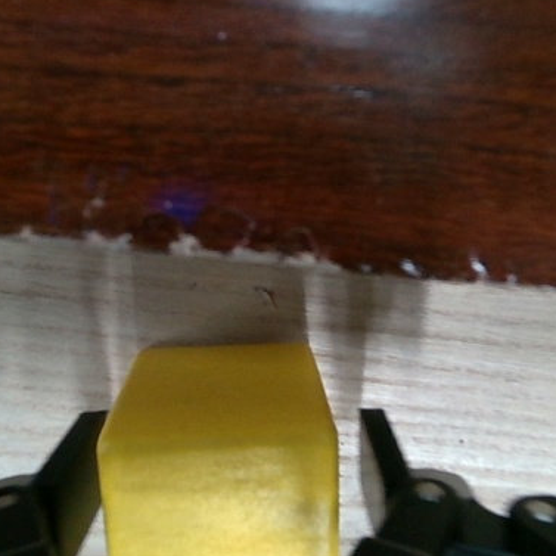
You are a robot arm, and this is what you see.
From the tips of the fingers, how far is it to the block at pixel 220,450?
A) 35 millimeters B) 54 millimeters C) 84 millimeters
B
